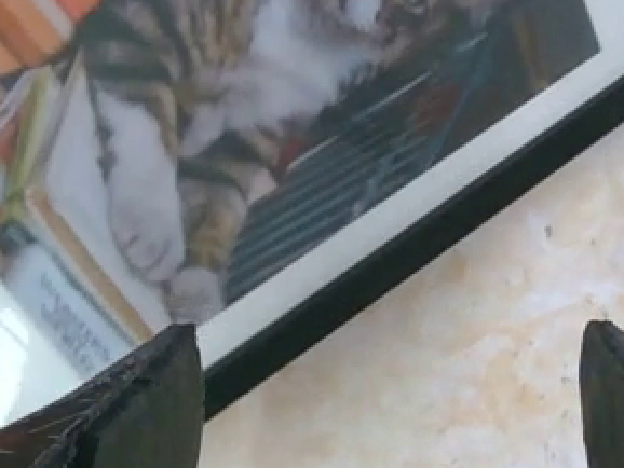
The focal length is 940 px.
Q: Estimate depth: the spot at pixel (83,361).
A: 40.5 cm
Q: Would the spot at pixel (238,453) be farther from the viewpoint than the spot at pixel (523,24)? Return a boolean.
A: true
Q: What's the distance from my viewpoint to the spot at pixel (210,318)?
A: 42.5 cm
